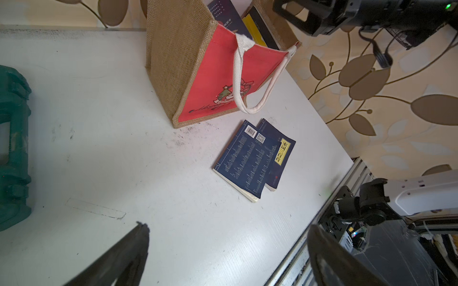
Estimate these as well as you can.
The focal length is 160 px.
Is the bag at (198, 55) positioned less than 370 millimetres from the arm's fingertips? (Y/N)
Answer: Y.
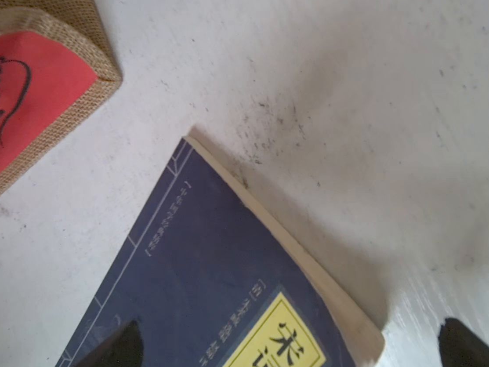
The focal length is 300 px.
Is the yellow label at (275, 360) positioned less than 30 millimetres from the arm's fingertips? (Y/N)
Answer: N.
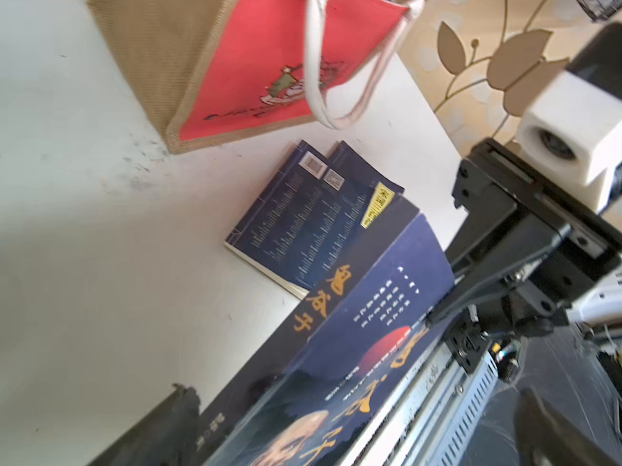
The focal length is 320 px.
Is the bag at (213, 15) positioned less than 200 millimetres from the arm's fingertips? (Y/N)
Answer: N.
